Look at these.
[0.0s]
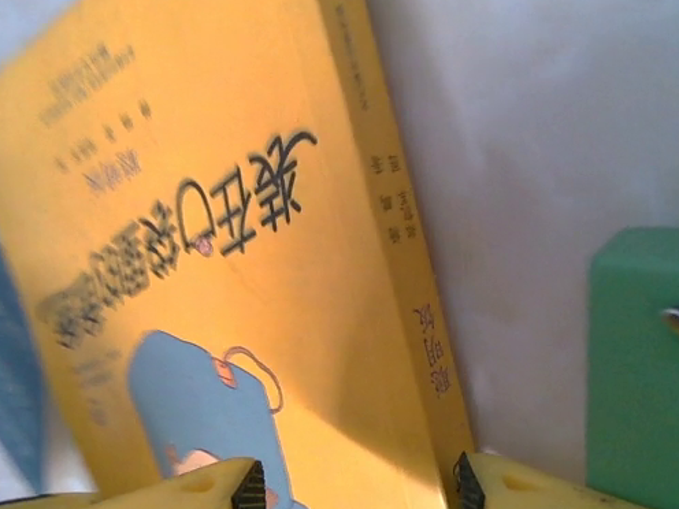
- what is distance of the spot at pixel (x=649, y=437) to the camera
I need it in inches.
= 2.6
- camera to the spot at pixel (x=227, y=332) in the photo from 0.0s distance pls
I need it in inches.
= 4.6
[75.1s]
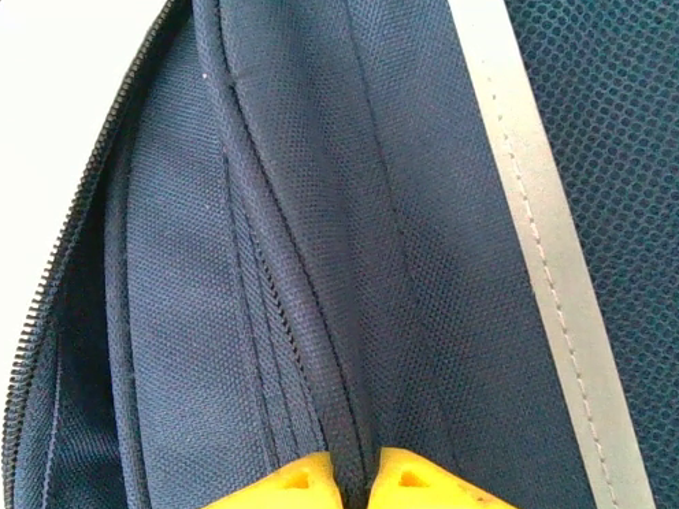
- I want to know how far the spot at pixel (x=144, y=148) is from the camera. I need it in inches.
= 4.8
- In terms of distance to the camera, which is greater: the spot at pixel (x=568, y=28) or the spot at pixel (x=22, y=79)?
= spot at pixel (x=22, y=79)
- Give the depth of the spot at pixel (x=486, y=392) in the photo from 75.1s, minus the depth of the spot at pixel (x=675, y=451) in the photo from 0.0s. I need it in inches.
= 1.8
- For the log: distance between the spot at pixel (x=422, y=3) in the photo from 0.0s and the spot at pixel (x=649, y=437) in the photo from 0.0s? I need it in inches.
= 3.0
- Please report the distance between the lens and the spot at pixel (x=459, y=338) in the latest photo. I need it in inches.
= 4.4
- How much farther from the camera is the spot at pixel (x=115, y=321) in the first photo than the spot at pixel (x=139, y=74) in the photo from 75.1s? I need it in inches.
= 1.0
